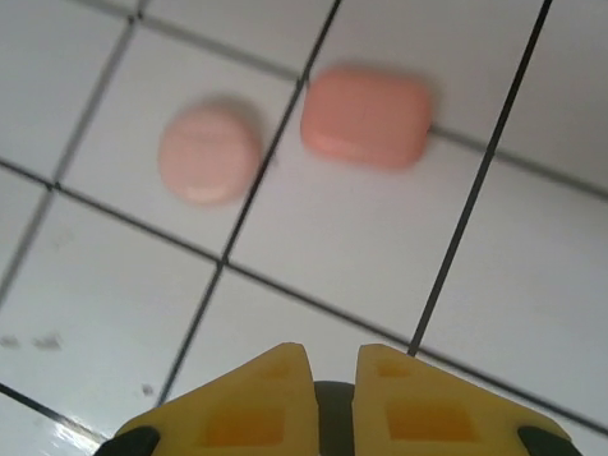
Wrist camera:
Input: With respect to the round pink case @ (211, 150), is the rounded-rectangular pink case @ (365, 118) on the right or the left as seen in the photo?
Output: right
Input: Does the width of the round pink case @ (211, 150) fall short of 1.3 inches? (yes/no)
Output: No
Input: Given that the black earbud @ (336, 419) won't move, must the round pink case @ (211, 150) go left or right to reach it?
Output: right
